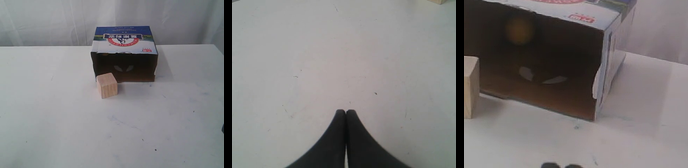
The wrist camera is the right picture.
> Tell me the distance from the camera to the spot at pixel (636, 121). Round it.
20 inches.
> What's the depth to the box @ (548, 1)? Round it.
19 inches.
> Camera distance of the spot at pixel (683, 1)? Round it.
29 inches.
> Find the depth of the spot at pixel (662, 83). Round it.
25 inches.
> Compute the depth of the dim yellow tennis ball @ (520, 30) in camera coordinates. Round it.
26 inches.
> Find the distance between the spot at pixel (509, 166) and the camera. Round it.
15 inches.
